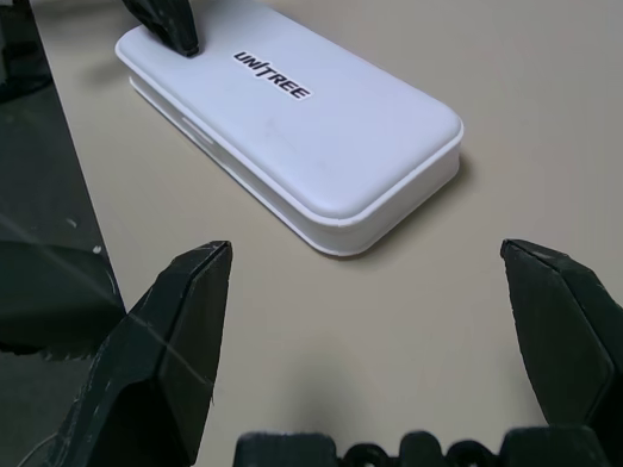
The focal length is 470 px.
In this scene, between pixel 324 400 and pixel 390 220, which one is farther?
pixel 390 220

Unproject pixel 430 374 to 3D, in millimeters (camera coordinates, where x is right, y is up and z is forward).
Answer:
(41, -49, 161)

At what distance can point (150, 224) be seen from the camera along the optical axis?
215mm

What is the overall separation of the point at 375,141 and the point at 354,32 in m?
0.13

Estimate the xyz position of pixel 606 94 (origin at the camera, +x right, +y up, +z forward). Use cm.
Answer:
(15.4, 7.3, 23.4)

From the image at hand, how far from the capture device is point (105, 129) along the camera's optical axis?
25.8cm

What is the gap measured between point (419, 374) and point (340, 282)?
0.05 m

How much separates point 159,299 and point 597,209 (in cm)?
18.4

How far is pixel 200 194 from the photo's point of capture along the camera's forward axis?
0.22m

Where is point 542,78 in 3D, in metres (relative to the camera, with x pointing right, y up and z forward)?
(0.126, 0.085, 0.247)

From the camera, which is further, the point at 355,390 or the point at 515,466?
the point at 355,390

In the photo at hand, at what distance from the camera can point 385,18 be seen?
29.6 cm

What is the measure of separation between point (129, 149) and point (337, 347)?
0.511ft

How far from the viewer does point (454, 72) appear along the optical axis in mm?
257

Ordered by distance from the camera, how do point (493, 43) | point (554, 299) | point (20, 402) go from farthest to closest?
point (20, 402) > point (493, 43) > point (554, 299)

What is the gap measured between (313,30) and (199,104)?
112mm

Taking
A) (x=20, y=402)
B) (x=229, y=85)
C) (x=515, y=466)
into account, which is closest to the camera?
(x=515, y=466)

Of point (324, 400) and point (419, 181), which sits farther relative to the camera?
point (419, 181)

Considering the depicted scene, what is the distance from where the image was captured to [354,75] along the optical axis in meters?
0.23

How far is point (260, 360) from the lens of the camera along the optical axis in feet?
0.56

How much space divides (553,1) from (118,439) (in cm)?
34.3

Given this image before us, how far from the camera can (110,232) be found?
214 millimetres

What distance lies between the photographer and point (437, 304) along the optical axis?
0.577 ft
